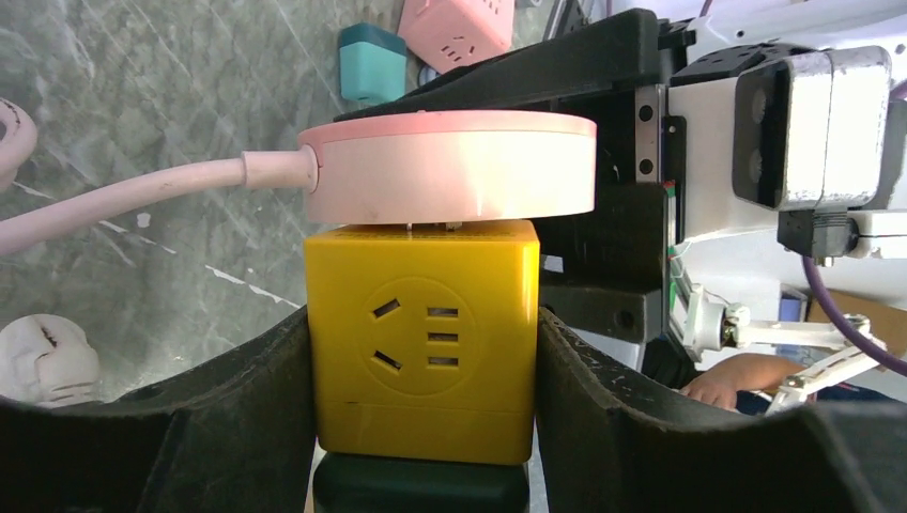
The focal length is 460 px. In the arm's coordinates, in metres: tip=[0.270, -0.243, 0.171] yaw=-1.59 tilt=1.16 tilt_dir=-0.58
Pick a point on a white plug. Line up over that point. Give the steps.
White plug: pixel (48, 357)
Going straight down, the gripper lands at: (216, 288)
Offset right in the image ≈ -0.078 m
Offset up in the image ≈ -0.019 m
Image right, in the arm's axes = (cos(yaw), sin(yaw)) = (cos(-1.59), sin(-1.59)) = (-0.019, -1.000)
Image up, in the arm's axes = (-sin(yaw), cos(yaw)) = (1.000, -0.019)
Move = offset right · image right + offset up · image up = -0.078 · (-0.019, -1.000) + (-0.019) · (1.000, -0.019) = (-0.018, 0.078) m
Goal = tip + move = (0.270, -0.243) + (-0.018, 0.078) = (0.252, -0.165) m
Distance to move = √((-0.018)² + 0.078²) = 0.080 m
Lined up to begin with (within 0.02 m)? 0.080 ≥ 0.02, so no
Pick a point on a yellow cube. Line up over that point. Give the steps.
Yellow cube: pixel (424, 294)
Going straight down, the gripper lands at: (216, 288)
Offset right in the image ≈ -0.027 m (measured in the arm's xy plane; from this camera angle, the point appears right of the landing spot)
Offset up in the image ≈ 0.009 m
Image right, in the arm's axes = (cos(yaw), sin(yaw)) = (cos(-1.59), sin(-1.59)) = (-0.019, -1.000)
Image up, in the arm's axes = (-sin(yaw), cos(yaw)) = (1.000, -0.019)
Move = offset right · image right + offset up · image up = -0.027 · (-0.019, -1.000) + 0.009 · (1.000, -0.019) = (0.010, 0.027) m
Goal = tip + move = (0.270, -0.243) + (0.010, 0.027) = (0.280, -0.216) m
Distance to move = √(0.010² + 0.027²) = 0.029 m
Lined up to begin with (within 0.02 m)? 0.029 ≥ 0.02, so no
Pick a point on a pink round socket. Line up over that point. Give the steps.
Pink round socket: pixel (451, 166)
Going straight down, the gripper lands at: (216, 288)
Offset right in the image ≈ -0.022 m (measured in the arm's xy plane; from this camera angle, the point appears right of the landing spot)
Offset up in the image ≈ 0.042 m
Image right, in the arm's axes = (cos(yaw), sin(yaw)) = (cos(-1.59), sin(-1.59)) = (-0.019, -1.000)
Image up, in the arm's axes = (-sin(yaw), cos(yaw)) = (1.000, -0.019)
Move = offset right · image right + offset up · image up = -0.022 · (-0.019, -1.000) + 0.042 · (1.000, -0.019) = (0.042, 0.021) m
Goal = tip + move = (0.270, -0.243) + (0.042, 0.021) = (0.312, -0.222) m
Distance to move = √(0.042² + 0.021²) = 0.047 m
Lined up to begin with (within 0.02 m)? 0.047 ≥ 0.02, so no
